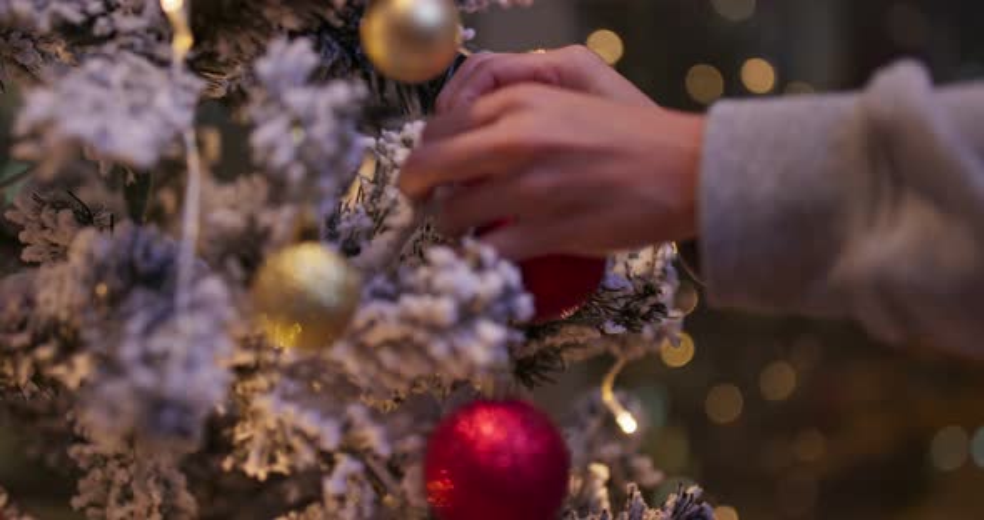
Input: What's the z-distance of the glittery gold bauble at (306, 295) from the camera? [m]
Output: about 0.668 meters
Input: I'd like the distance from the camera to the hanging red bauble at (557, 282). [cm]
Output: about 75.2 centimeters
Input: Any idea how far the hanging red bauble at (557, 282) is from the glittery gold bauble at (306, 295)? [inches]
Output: about 5.6 inches
